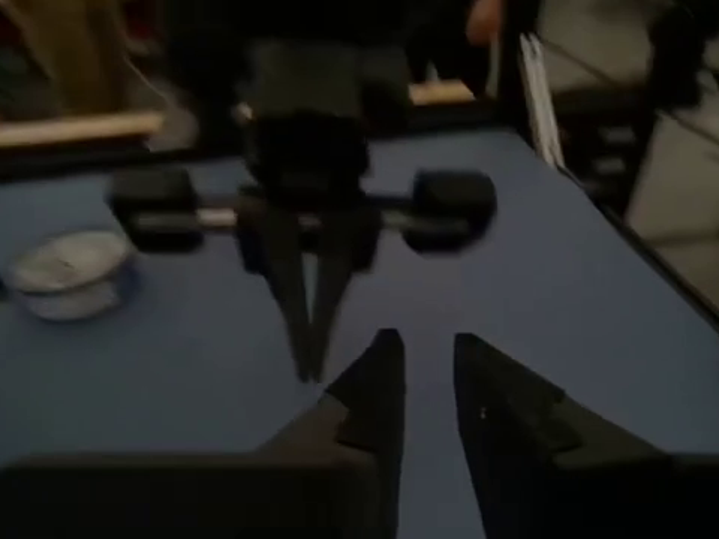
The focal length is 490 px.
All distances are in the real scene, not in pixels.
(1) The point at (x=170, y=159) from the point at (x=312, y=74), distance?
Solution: My estimate is 0.437 m.
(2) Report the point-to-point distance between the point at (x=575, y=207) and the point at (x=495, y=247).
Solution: approx 0.112 m
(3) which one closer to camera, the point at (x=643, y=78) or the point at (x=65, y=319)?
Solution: That would be the point at (x=65, y=319).
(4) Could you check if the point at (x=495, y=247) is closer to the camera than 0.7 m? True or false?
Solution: True.
